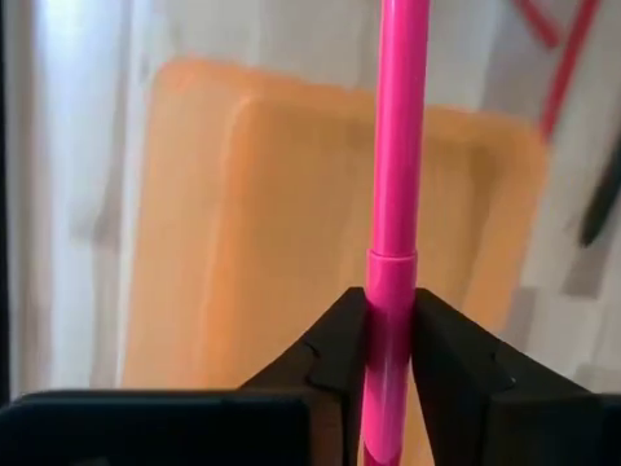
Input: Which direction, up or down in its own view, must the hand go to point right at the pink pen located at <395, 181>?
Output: up
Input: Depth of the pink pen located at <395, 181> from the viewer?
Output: 8.7 cm
